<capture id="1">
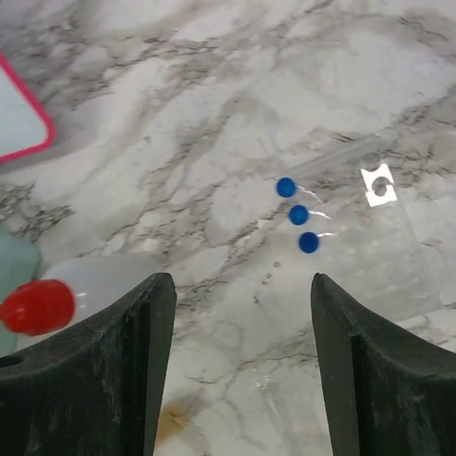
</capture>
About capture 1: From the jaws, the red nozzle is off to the left as seen in the photo.
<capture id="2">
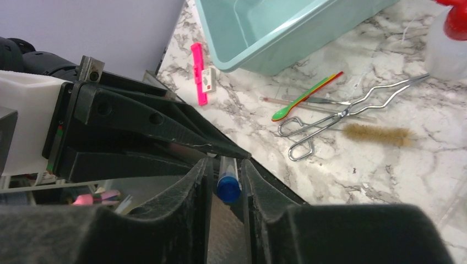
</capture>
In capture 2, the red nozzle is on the right.
